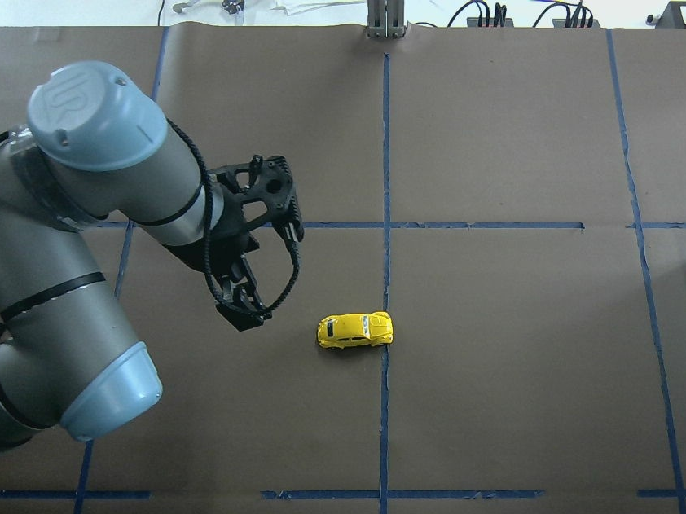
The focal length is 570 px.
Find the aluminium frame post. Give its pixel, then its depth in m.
(385, 19), 0.990 m
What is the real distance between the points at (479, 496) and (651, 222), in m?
0.501
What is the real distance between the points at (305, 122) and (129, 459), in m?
0.588
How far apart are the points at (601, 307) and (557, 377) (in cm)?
13.1
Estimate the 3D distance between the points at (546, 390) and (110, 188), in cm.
61.4
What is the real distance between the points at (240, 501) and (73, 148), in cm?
52.6
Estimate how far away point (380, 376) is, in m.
0.812
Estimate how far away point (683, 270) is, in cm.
87.1
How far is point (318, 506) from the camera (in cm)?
74.9
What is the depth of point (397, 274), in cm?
86.9
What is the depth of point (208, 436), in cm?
78.4
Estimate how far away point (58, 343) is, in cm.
40.4
